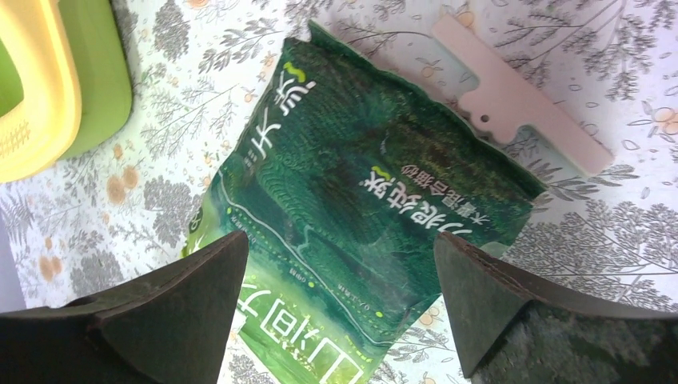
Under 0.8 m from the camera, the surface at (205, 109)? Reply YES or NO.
YES
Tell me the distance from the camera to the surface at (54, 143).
It's 0.355 m away.
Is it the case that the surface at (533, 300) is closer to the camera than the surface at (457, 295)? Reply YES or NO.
YES
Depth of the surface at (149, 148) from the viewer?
Close to 0.422 m.
